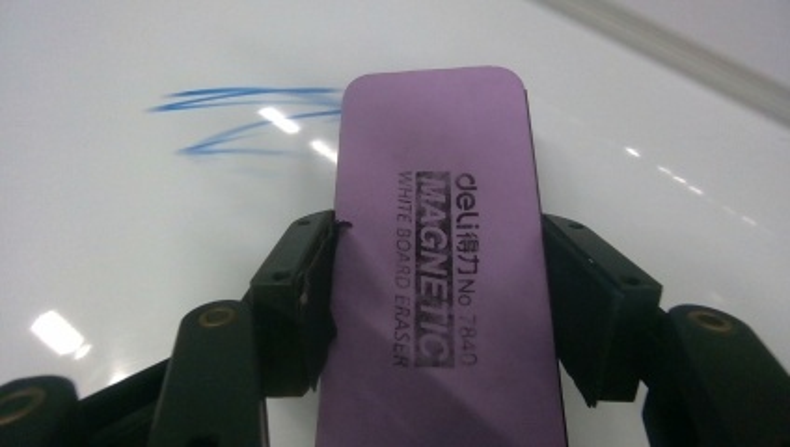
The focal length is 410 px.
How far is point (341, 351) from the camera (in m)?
0.081
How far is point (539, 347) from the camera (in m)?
0.077
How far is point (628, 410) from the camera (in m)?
0.115
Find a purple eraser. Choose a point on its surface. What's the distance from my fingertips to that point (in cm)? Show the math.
Where the fingertips would meet: pixel (426, 246), depth ≈ 11.2 cm
Purple eraser: pixel (440, 379), depth ≈ 7.7 cm
Forward = object depth − fingertip depth = 7.7 − 11.2 = -3.5 cm
Right of the fingertips ≈ 0.0 cm
Down from the fingertips ≈ 2.3 cm
Distance = √(forward² + right² + down²) = √((-3.5)² + 0.0² + 2.3²) = 4.2 cm
